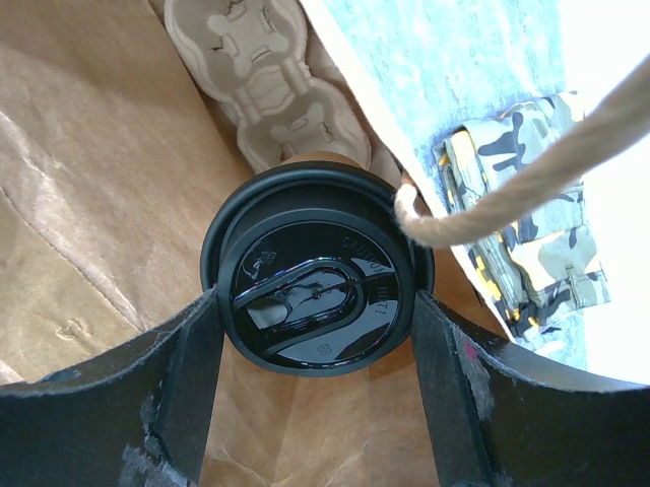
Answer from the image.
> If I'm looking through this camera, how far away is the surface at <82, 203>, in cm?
17.9 cm.
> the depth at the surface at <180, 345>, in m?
0.099 m.
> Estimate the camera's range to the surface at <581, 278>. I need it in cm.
53.1 cm.
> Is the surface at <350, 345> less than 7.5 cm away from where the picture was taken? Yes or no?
No.
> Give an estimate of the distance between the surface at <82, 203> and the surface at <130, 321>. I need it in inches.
2.3 in.
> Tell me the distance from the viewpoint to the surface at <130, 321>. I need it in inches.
6.7 in.
